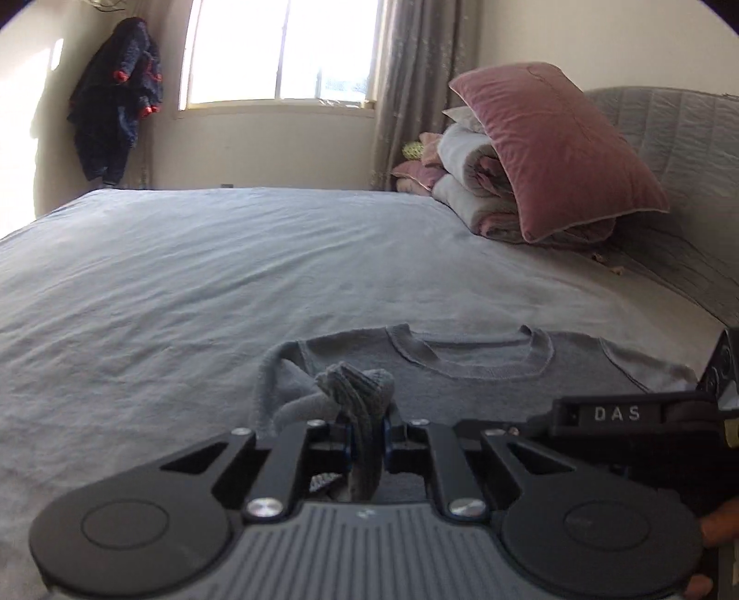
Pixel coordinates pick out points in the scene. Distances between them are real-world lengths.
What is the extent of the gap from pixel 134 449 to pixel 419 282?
1.366ft

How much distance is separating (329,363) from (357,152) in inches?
86.73

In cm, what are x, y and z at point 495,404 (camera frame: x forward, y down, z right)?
(26.9, 6.5, 10.7)

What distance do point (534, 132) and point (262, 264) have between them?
67.7cm

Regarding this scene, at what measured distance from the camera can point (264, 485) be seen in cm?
6.7

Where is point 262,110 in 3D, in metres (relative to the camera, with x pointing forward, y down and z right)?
(1.915, -1.444, -0.699)

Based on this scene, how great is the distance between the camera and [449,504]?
0.06 m

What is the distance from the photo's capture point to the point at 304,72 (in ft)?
6.27

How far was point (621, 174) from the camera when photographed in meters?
0.56

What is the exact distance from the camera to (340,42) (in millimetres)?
1827

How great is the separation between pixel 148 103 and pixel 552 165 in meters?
2.26

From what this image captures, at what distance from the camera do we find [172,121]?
70.53 inches

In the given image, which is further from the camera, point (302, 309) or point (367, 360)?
point (302, 309)

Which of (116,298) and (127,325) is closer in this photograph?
(127,325)

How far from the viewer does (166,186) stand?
6.568ft

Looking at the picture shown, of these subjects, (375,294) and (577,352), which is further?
(375,294)

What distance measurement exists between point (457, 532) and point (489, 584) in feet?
0.04

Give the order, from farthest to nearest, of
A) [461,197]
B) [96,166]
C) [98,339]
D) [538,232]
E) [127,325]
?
1. [96,166]
2. [461,197]
3. [538,232]
4. [127,325]
5. [98,339]

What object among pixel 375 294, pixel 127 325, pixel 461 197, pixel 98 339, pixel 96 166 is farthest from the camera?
pixel 96 166

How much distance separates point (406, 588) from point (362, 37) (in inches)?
108.43

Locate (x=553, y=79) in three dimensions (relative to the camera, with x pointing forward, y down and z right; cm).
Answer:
(67.7, -69.3, 52.3)

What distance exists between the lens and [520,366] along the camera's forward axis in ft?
1.05

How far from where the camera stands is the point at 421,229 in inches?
32.25
